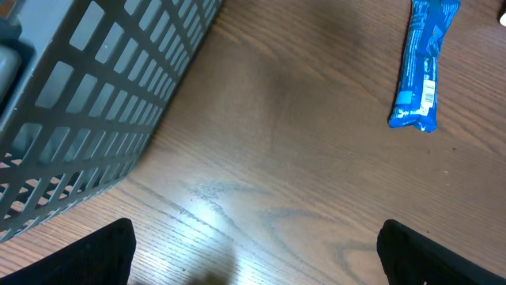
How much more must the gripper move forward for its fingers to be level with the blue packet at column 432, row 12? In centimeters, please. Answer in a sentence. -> The forward distance from the fingertips along the tool axis to the blue packet at column 432, row 12 is 33.0 centimeters.
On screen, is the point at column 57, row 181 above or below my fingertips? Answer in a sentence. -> In the photo, the point at column 57, row 181 is above the fingertips.
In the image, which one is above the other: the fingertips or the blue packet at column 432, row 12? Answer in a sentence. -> In the image, the blue packet at column 432, row 12 is above the fingertips.
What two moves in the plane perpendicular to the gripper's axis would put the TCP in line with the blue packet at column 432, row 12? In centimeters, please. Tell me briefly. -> Move 24.9 centimeters to the right and 8.0 centimeters up.
